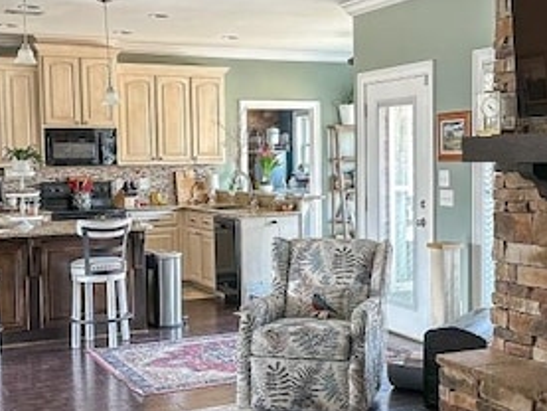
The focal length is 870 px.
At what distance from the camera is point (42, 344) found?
6.87 meters

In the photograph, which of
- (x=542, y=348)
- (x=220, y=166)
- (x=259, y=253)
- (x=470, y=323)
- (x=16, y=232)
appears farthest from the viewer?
(x=220, y=166)

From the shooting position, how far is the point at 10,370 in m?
6.10

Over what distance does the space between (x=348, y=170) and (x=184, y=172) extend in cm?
193

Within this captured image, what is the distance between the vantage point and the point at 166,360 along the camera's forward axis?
20.5 ft

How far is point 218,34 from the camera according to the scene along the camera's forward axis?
917 centimetres

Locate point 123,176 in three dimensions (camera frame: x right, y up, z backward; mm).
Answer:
(-1669, 321, -9824)

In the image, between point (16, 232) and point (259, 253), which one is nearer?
point (16, 232)

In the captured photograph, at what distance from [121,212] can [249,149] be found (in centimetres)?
182

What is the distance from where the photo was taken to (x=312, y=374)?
4800mm

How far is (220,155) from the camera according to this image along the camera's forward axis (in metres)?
10.1

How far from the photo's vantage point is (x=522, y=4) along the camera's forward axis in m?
4.26

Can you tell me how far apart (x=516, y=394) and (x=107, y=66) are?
20.9ft

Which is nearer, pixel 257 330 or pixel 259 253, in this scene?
pixel 257 330

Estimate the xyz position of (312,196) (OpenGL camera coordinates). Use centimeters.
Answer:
(45, 10, -991)

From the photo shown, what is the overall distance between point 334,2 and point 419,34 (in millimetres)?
1090

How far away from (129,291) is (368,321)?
2973 millimetres

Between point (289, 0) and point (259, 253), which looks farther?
point (259, 253)

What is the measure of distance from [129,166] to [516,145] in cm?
628

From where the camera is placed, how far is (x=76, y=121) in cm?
915

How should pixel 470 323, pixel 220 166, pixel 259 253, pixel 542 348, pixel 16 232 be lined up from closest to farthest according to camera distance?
pixel 542 348 → pixel 470 323 → pixel 16 232 → pixel 259 253 → pixel 220 166

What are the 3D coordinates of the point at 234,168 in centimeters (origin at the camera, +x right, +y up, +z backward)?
(-46, 43, -1031)

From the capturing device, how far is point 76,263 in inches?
267
